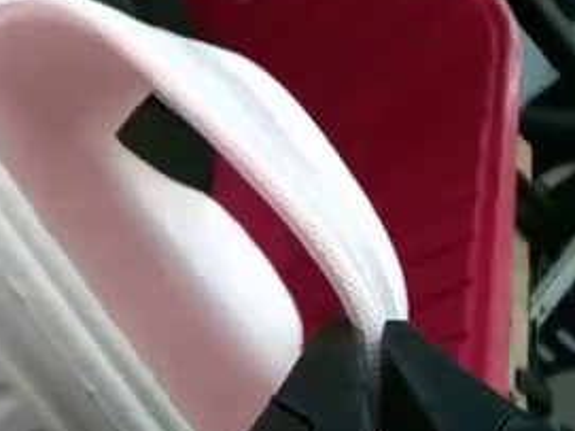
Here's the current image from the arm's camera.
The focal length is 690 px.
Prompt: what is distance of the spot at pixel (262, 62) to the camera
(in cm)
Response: 59.3 cm

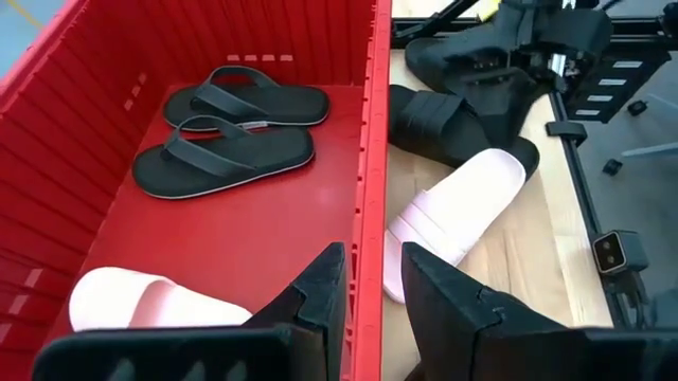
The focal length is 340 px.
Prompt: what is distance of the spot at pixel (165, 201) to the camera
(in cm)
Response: 51.9 cm

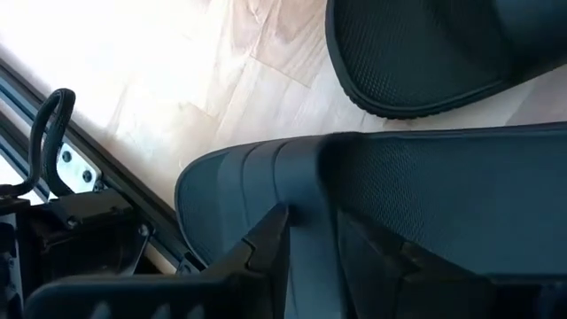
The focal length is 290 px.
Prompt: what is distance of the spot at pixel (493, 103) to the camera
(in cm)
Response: 13.3 cm

